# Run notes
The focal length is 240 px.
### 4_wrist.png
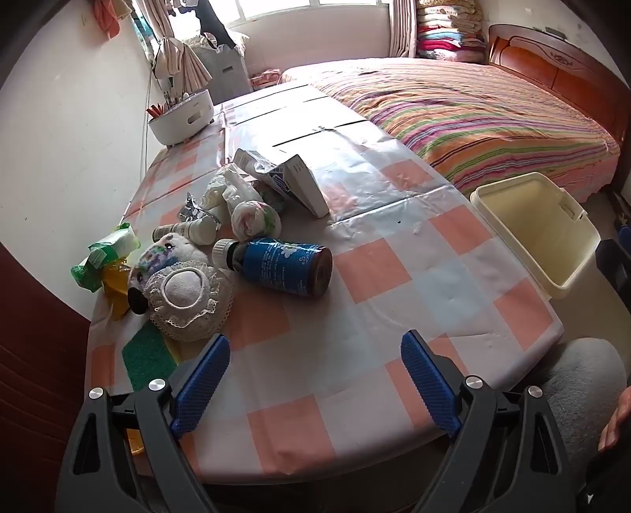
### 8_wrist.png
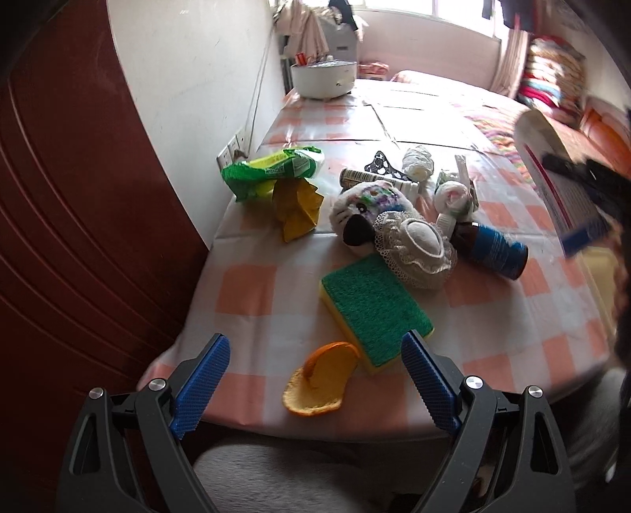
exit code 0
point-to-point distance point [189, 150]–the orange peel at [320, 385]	0.608 m
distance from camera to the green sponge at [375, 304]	0.187 m
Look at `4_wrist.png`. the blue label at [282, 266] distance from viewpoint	0.187 m
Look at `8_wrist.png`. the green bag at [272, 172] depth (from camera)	0.222 m
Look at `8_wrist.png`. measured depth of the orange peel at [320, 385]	0.163 m
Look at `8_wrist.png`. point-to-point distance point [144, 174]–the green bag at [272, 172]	0.150 m
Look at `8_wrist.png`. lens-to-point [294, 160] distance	0.218 m
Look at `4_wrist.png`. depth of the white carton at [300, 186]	0.231 m
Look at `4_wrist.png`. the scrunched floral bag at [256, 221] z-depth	0.210 m
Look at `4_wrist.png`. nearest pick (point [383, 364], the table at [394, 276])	point [383, 364]
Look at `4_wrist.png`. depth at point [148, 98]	0.865 m
